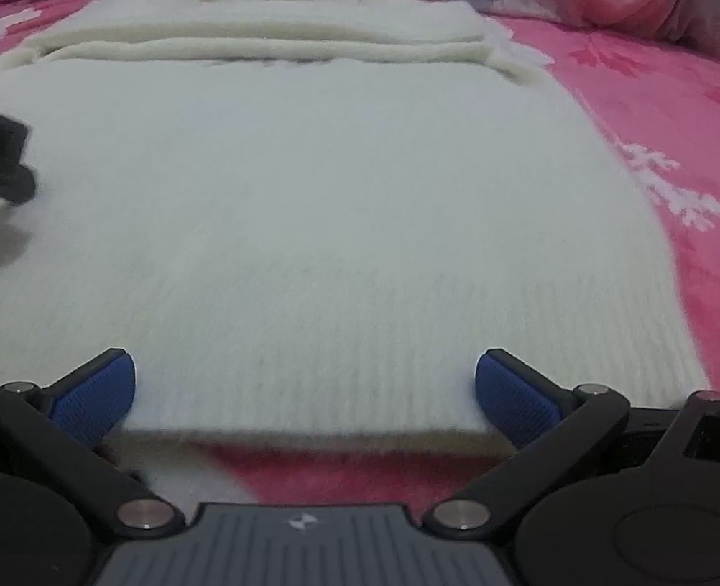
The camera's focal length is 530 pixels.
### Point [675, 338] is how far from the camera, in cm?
14.8 cm

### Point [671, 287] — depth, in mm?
169 mm

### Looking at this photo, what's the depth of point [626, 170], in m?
0.234 m

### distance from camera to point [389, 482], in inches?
5.1 in

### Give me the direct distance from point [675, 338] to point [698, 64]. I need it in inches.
25.9 in

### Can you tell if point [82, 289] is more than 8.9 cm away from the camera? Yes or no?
yes

